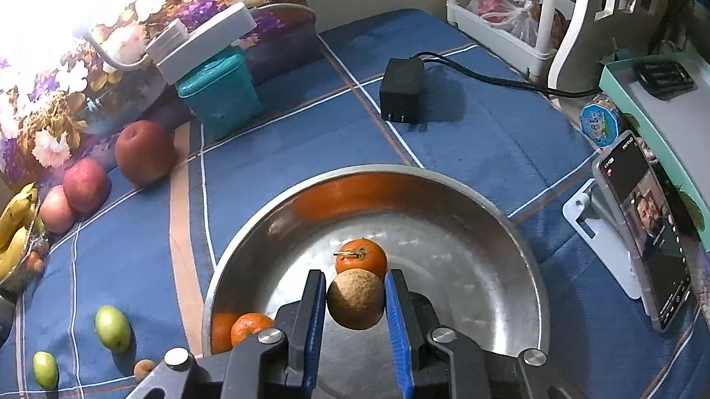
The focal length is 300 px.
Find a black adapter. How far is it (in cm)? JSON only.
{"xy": [401, 87], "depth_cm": 27.2}
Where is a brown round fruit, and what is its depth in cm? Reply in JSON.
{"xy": [357, 297], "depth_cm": 11.2}
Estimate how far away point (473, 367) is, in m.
0.063
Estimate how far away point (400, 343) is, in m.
0.079
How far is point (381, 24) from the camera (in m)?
0.425
